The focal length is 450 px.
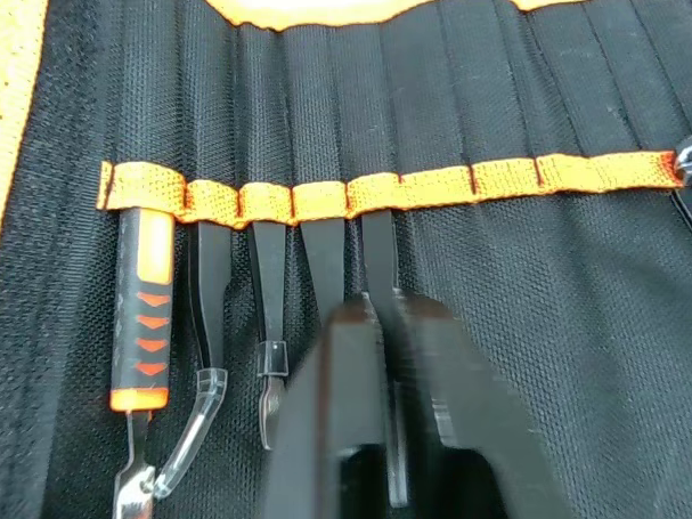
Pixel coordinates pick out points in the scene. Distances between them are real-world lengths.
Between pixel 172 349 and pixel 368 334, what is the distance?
4.3cm

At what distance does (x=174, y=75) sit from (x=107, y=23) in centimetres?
2.1

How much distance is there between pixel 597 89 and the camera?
0.120 meters

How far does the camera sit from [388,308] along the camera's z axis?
9.2cm

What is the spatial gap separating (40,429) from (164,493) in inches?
0.95

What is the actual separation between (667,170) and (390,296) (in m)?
0.077

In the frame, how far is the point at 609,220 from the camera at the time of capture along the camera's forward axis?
107mm

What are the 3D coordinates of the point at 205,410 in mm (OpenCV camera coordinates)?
(-27, 29, 86)

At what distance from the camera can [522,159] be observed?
110mm

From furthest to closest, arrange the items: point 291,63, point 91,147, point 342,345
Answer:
point 291,63, point 91,147, point 342,345

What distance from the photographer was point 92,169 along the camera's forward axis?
93 millimetres

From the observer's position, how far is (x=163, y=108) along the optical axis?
0.102 m

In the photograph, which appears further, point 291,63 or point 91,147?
point 291,63

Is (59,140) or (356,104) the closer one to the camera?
(59,140)

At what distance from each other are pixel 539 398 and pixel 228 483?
6.4 cm

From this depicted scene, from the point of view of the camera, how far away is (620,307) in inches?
3.96

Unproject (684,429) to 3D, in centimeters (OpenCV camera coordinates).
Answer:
(7.0, 3.5, 9.2)

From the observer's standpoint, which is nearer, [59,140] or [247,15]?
[59,140]

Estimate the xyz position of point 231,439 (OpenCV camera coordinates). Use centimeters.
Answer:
(-2.3, 3.6, 8.8)

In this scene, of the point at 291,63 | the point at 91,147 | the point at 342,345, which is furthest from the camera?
the point at 291,63

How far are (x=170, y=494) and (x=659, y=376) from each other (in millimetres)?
103

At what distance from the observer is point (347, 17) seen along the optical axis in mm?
128

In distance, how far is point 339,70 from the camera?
0.399 feet
